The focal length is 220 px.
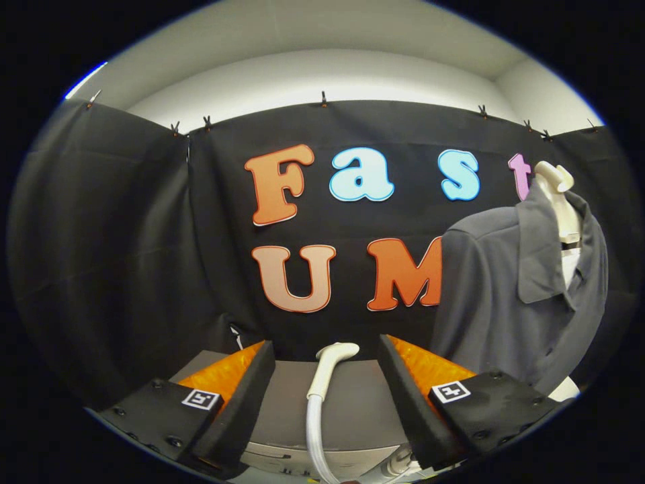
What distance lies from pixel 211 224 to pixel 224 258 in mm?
195

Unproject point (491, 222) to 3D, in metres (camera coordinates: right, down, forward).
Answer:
(0.215, -0.032, 0.219)

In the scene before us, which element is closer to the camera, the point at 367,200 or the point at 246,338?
the point at 367,200

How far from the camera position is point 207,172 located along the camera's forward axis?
36.01 inches

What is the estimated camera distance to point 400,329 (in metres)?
0.844

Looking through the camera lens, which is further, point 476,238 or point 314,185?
point 314,185

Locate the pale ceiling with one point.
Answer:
(318, 40)

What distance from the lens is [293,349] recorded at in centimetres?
95.7

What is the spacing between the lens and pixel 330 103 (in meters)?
0.819

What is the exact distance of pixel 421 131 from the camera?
0.770 m

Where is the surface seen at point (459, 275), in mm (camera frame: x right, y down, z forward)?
(168, 45, 229)

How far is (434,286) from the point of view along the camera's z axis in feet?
2.651

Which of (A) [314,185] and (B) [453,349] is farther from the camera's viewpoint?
(A) [314,185]

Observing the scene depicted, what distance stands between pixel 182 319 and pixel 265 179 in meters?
0.798

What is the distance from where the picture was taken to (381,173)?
0.818m

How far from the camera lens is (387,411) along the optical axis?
28.8 centimetres

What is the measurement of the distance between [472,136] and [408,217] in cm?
58.8

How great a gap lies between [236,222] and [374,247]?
1.982ft
